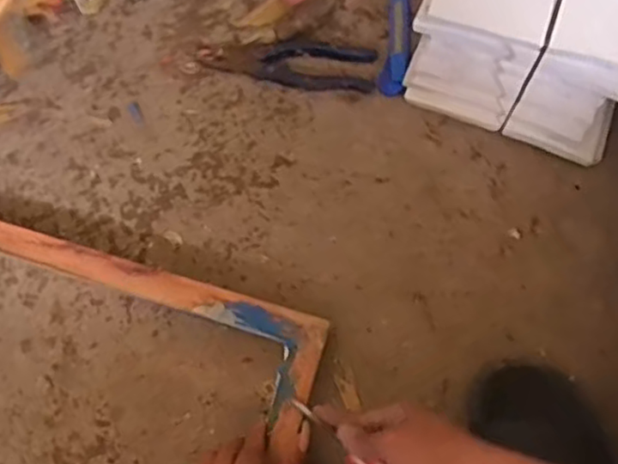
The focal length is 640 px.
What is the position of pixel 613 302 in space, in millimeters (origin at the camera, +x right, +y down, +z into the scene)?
(293, 68, 624)

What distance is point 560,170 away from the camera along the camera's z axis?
65.1cm

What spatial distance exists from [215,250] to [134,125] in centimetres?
16.6

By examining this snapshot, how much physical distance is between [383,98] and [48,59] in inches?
14.41

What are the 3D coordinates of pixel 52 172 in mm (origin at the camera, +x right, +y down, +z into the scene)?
(-271, -63, 679)

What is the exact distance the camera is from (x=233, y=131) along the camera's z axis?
2.251ft

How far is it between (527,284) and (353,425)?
0.239 m

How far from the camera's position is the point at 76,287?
645mm

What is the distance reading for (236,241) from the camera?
25.74 inches

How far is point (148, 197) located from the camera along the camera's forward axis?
26.32 inches

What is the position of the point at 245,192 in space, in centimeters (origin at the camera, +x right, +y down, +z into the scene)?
(-6.6, -4.1, 66.9)

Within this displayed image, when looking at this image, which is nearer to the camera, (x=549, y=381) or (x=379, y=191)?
(x=549, y=381)

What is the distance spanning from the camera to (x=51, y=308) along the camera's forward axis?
64.0cm

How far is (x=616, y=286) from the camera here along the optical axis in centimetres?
62.6

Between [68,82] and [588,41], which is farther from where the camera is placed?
[68,82]

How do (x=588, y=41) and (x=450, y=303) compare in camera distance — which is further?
(x=450, y=303)

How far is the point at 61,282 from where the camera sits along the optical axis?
25.43 inches

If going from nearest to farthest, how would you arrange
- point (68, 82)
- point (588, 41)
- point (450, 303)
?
point (588, 41), point (450, 303), point (68, 82)

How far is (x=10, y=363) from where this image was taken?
2.047 ft

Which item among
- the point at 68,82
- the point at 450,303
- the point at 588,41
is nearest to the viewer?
the point at 588,41

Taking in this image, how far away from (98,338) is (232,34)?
0.361 metres

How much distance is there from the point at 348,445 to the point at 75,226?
1.173 feet

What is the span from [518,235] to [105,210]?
1.382 ft
